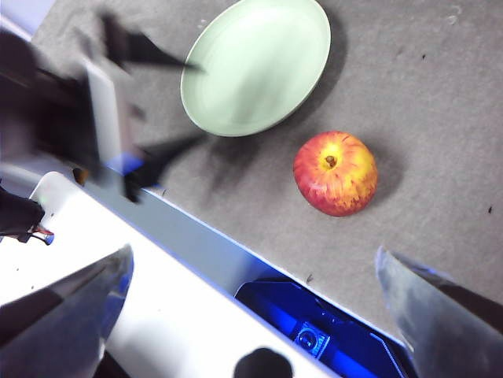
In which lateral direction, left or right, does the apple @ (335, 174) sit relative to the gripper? right
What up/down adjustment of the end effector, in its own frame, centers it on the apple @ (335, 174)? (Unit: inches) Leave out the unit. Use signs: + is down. 0.9
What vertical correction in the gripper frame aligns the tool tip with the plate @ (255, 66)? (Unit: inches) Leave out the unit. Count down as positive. -2.1
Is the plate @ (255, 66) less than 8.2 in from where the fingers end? no
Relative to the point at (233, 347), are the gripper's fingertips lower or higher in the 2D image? higher
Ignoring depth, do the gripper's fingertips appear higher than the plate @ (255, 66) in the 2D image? no
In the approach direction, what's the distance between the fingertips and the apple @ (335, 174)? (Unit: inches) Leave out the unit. 6.2
